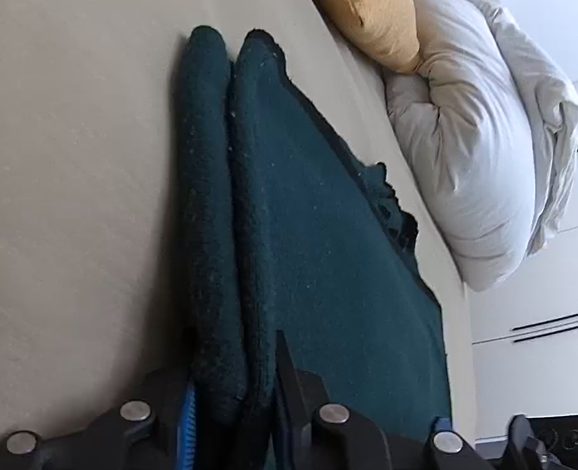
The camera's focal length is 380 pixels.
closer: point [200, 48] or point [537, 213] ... point [200, 48]
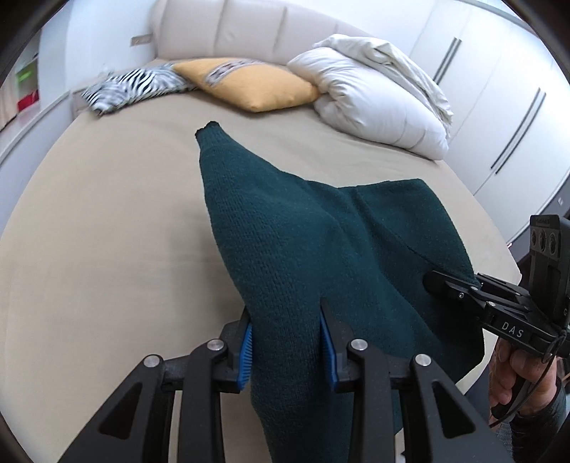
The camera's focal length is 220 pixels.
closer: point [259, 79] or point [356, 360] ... point [356, 360]
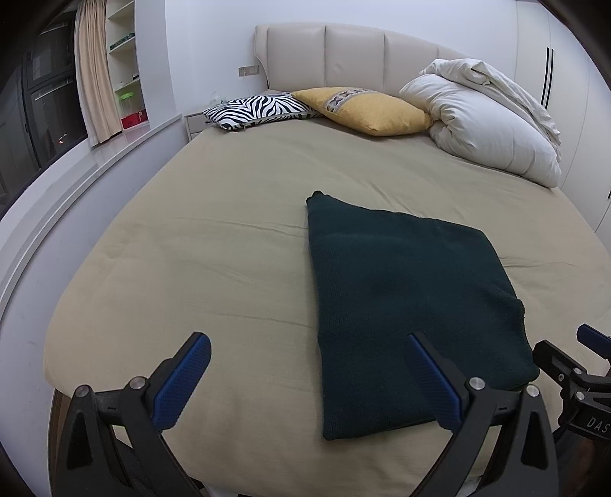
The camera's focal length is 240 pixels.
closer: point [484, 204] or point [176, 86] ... point [484, 204]
